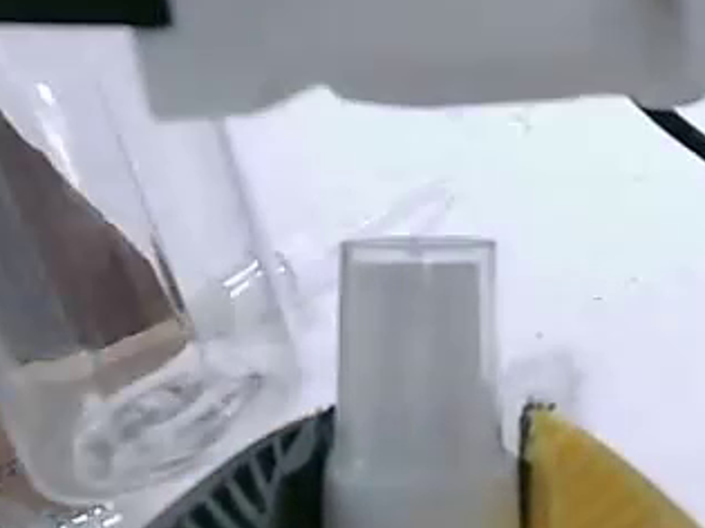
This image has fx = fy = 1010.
Point (316, 352) is at a depth of 337 mm.
The range from the camera to point (421, 66) is 66 mm.
The depth of point (567, 332) is 370 mm.
Point (459, 379) is at a depth of 113 mm.
In this image, the depth of point (580, 59) is roughly 61 mm.
